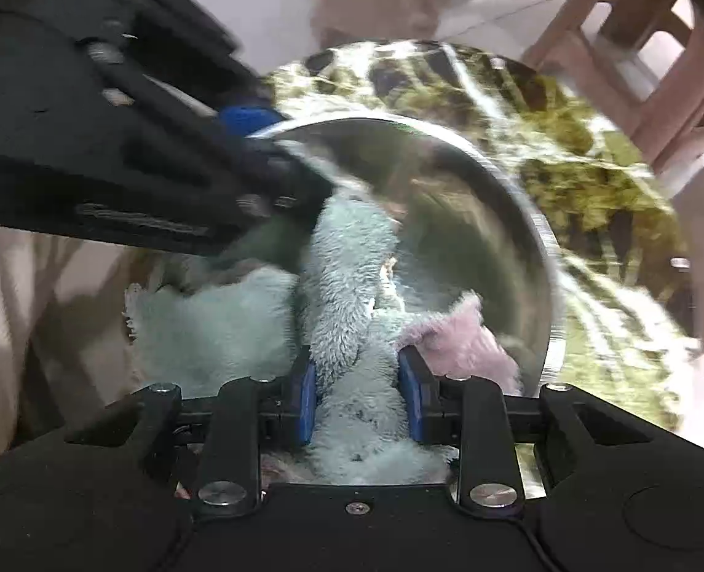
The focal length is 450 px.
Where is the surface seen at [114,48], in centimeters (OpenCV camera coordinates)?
(-5.8, -5.6, 9.0)

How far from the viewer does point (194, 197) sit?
9.7cm

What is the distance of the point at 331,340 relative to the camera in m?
0.126

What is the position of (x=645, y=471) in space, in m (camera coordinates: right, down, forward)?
(0.044, 0.029, 0.055)

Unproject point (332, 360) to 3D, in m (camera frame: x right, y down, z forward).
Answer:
(-0.005, 0.020, 0.124)

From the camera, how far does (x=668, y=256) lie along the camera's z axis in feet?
0.643

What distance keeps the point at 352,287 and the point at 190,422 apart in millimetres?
63

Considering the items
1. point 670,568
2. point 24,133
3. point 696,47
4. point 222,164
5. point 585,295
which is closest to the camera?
point 670,568

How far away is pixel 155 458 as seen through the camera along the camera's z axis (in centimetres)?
6.7

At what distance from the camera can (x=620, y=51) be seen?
845 mm

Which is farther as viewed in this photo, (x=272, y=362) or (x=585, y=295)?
(x=585, y=295)

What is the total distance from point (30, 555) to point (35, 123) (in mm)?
67

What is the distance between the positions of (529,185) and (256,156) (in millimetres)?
141

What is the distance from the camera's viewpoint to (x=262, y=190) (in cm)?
12.0

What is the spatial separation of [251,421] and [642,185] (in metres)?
0.227

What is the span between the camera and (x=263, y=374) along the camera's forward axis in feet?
0.456

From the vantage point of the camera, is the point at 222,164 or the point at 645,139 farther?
the point at 645,139

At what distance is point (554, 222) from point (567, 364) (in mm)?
66

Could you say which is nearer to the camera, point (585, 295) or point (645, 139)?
point (585, 295)

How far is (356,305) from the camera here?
5.14 inches

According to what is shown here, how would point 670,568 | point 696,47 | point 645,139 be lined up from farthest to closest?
point 645,139 > point 696,47 > point 670,568

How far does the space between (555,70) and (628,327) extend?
78.6 centimetres

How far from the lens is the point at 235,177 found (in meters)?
0.111
